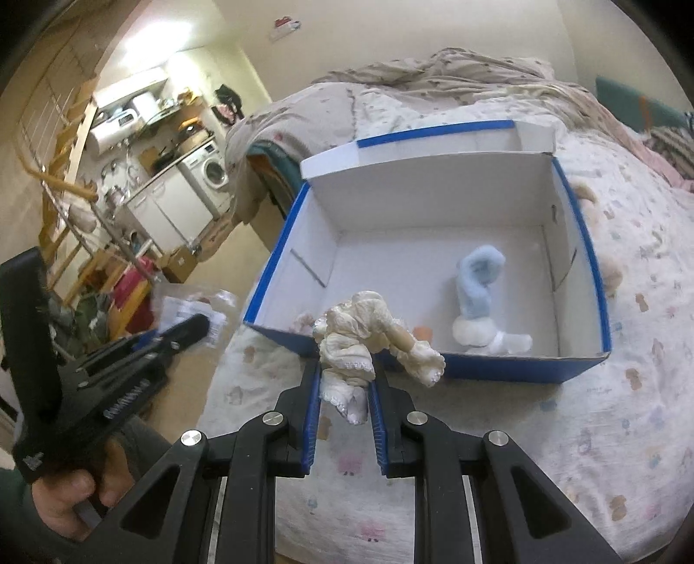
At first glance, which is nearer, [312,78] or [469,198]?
[469,198]

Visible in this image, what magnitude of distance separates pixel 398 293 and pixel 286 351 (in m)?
0.175

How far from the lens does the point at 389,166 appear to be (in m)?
0.298

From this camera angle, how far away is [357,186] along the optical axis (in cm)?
34.1

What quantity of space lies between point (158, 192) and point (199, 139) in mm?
873

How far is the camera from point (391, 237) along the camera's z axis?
1.291 feet

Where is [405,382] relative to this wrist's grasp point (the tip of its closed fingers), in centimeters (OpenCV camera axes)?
(6.5, 5.3, 14.9)

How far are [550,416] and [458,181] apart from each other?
0.938 ft

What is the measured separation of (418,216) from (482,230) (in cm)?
9.5

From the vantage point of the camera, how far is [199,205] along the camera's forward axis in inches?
94.41

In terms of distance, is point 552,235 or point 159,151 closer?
point 552,235

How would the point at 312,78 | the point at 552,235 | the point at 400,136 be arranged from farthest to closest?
1. the point at 312,78
2. the point at 400,136
3. the point at 552,235

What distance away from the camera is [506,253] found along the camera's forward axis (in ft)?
0.979

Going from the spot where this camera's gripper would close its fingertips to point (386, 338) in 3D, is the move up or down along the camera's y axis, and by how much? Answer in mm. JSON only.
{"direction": "up", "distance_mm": 20}

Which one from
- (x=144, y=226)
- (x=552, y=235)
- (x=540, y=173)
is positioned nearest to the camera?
(x=540, y=173)

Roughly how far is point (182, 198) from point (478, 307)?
9.350ft

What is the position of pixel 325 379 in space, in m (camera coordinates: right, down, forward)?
(-0.008, 0.034, 0.112)

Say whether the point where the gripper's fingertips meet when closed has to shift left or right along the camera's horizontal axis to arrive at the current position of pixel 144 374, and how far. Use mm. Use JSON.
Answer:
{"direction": "left", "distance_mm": 101}

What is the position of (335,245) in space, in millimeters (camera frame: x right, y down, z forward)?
(-16, -90, 427)

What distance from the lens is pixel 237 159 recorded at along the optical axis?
75.5 centimetres

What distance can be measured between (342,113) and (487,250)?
900 millimetres

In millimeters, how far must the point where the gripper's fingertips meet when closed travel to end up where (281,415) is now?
54

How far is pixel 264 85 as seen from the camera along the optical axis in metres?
1.333

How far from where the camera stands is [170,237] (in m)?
2.105

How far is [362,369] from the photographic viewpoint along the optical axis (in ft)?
0.357

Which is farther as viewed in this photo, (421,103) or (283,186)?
(421,103)

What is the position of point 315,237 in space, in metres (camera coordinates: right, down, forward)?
(-0.043, -0.092, 0.375)
